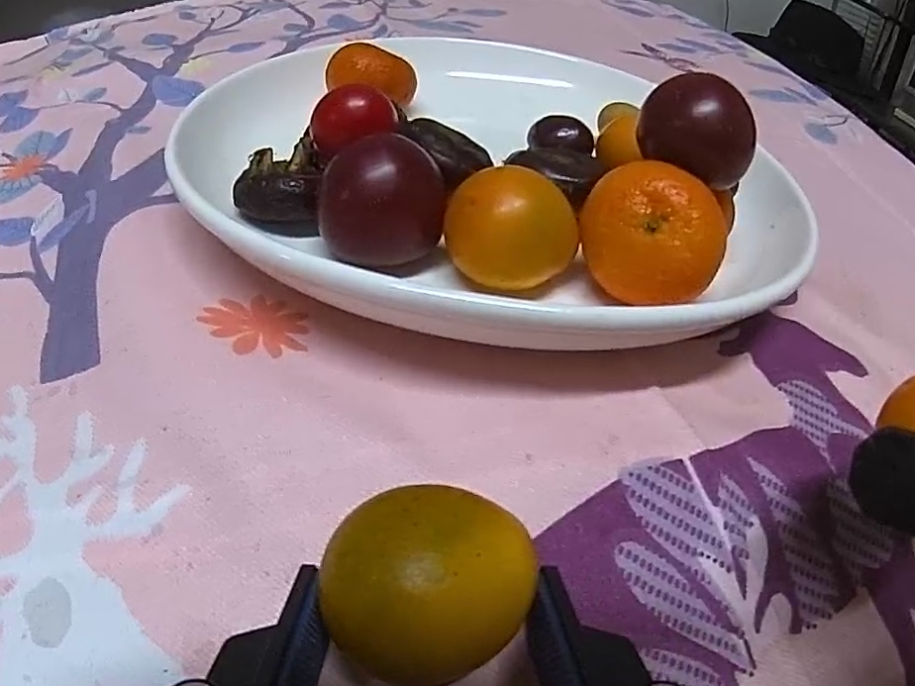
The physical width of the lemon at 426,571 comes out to 0.037m.
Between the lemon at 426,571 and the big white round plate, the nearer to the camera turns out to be the lemon.
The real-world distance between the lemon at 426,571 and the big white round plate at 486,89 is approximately 0.286m.
